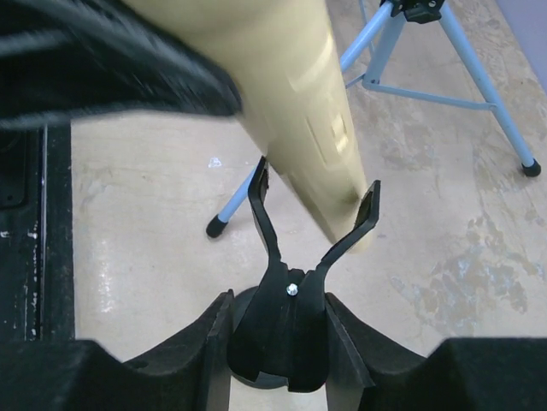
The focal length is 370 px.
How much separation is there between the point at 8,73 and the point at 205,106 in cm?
5.7

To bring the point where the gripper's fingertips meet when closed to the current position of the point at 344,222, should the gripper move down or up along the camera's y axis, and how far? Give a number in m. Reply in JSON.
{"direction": "up", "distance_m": 0.031}

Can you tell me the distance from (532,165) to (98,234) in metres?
0.569

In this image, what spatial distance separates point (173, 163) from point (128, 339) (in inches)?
8.61

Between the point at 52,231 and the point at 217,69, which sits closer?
the point at 217,69

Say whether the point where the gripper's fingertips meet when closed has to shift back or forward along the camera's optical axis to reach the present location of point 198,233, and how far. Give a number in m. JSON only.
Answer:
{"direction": "forward", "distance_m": 0.309}

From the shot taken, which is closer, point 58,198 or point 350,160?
point 350,160

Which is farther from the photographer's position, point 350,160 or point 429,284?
point 429,284

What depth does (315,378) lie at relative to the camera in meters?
0.117

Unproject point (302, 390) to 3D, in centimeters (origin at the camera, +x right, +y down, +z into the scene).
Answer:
(0.9, 5.8, 11.6)

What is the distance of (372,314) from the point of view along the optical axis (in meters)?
0.429

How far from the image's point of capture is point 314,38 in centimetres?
8.1

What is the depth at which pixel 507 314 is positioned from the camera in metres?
0.436

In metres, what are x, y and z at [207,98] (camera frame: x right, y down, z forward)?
(-0.014, -0.023, 0.082)

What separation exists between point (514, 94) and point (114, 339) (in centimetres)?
65.3

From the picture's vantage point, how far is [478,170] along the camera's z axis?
0.508m

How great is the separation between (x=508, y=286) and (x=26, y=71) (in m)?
0.519

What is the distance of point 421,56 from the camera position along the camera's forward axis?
57.7 cm

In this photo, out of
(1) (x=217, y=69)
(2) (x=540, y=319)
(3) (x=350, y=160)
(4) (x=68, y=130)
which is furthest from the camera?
(4) (x=68, y=130)

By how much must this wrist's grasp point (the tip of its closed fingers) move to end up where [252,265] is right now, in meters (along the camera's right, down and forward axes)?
(-0.027, 0.033, 0.298)

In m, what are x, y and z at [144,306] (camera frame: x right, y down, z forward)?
(-0.146, 0.114, 0.420)

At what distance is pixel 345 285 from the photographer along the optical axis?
44.0 centimetres

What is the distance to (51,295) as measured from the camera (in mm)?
420

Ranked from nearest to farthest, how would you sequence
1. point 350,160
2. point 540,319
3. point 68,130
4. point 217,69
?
point 217,69
point 350,160
point 540,319
point 68,130

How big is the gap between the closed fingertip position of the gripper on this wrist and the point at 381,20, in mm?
300

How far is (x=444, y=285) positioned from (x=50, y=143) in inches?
20.97

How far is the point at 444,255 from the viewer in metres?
0.460
